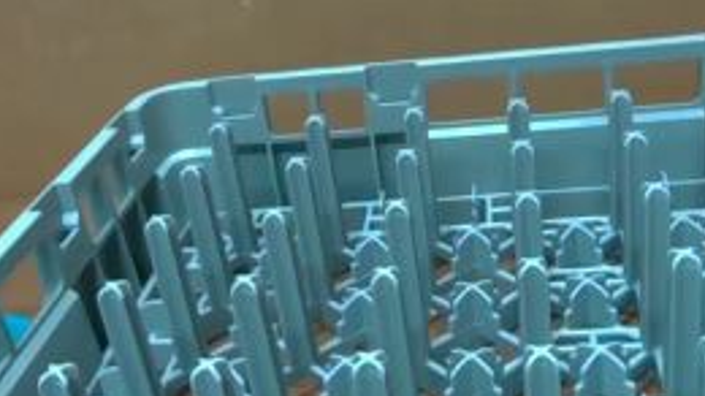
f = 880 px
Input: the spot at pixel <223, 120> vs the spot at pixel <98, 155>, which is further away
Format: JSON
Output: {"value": "spot at pixel <223, 120>"}
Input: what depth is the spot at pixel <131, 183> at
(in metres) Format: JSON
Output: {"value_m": 0.483}
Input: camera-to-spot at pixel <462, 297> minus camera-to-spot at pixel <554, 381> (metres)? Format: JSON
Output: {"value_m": 0.122}
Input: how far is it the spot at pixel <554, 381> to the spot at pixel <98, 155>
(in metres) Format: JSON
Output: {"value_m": 0.261}
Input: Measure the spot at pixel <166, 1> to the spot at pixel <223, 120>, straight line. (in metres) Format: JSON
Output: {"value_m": 0.121}
